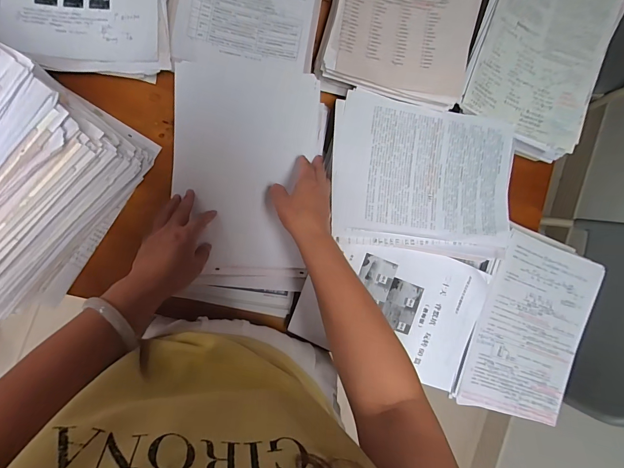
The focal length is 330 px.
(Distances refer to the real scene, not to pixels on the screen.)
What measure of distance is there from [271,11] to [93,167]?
0.385 m

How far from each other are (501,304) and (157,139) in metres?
0.654

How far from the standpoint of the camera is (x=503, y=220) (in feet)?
1.843

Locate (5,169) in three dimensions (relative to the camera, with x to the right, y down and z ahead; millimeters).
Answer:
(-295, -62, 318)

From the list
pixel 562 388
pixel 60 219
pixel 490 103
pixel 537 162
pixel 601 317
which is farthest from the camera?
pixel 601 317

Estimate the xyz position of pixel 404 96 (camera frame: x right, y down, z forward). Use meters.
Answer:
(0.144, -0.214, 0.518)

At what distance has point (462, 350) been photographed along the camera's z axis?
1.899ft

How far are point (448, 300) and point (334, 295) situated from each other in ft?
0.920

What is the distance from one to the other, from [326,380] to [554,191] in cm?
157.0

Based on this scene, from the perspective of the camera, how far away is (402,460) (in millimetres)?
300

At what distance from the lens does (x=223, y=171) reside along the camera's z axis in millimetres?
514

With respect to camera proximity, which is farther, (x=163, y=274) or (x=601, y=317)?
(x=601, y=317)

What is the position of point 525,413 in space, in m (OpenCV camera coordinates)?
(0.383, 0.322, 0.611)

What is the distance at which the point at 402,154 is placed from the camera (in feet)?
1.758

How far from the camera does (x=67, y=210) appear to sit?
1.329 feet

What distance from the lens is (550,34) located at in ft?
1.907

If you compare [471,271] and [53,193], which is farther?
[471,271]

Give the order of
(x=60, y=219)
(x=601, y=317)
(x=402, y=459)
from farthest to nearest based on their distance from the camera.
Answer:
1. (x=601, y=317)
2. (x=60, y=219)
3. (x=402, y=459)

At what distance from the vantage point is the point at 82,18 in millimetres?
482

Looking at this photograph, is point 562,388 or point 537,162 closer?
point 562,388

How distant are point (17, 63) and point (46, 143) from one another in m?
0.074

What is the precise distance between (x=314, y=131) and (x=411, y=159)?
0.532ft

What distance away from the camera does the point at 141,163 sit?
0.483 meters
